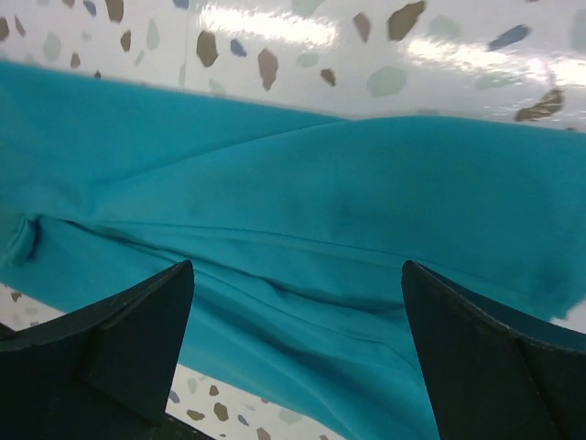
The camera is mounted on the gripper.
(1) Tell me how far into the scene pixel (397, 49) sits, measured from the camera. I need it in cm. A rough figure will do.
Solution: 17 cm.
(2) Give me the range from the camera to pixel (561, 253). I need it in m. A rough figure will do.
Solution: 0.17 m.
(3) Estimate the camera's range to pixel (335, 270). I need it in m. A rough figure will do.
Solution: 0.22 m.
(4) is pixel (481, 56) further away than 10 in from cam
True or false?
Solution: False.
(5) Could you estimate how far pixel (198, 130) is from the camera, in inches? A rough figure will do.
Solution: 9 in.
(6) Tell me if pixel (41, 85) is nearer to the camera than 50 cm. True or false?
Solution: True.
